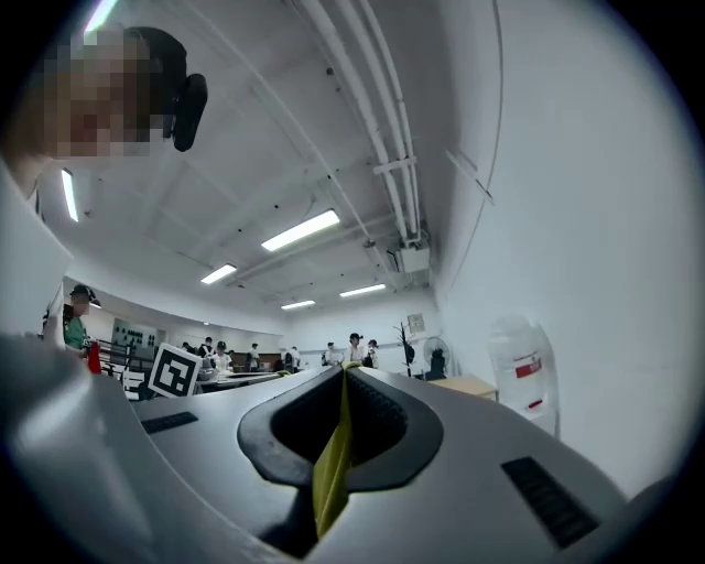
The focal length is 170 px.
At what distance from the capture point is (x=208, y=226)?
2603mm

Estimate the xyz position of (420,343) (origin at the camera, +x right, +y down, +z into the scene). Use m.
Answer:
(1.957, 1.704, 4.346)

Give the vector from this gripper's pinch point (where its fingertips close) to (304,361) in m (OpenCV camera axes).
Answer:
(-1.480, 2.493, 4.855)

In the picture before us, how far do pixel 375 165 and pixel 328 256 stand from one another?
2.094 metres

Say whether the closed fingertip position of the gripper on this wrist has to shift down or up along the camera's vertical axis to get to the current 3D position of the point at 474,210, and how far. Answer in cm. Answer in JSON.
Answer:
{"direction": "up", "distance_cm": 64.1}

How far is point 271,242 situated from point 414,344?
432.7 centimetres

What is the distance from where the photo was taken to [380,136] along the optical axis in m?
1.024

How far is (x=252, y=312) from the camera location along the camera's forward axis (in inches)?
189.98

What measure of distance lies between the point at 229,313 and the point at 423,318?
5634mm

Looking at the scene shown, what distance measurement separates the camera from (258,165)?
1851 mm

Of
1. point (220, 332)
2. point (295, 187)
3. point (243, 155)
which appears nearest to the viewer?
point (243, 155)

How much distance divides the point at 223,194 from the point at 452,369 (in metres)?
5.927

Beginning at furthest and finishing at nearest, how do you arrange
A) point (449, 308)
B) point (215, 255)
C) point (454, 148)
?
point (215, 255)
point (449, 308)
point (454, 148)

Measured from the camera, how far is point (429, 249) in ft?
8.881

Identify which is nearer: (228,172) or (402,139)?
(402,139)

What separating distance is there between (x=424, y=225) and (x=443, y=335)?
10.069 ft

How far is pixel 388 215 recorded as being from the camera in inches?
105.91

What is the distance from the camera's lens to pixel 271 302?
549.4 cm

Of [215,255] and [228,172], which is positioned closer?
[228,172]

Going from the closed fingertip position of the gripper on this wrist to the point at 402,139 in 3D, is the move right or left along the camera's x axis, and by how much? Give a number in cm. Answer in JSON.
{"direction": "right", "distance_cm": 43.3}

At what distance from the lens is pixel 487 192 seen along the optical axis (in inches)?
32.99

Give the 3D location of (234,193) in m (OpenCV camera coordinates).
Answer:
(-1.858, -1.427, 2.142)

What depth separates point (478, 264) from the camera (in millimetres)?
1331

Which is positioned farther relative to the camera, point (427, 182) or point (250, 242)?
point (250, 242)

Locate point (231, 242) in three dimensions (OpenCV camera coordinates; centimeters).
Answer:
(-260.2, -87.5, 314.1)

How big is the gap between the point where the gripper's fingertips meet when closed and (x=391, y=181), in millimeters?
1704

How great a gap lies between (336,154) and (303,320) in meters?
5.014
